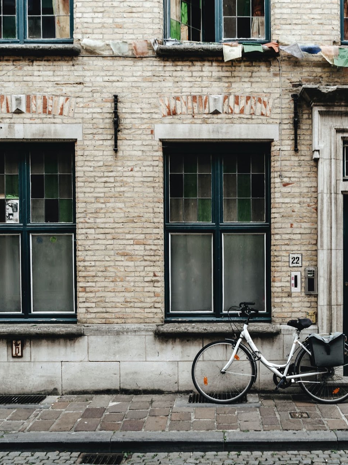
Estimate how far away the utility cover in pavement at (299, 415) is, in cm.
568.4
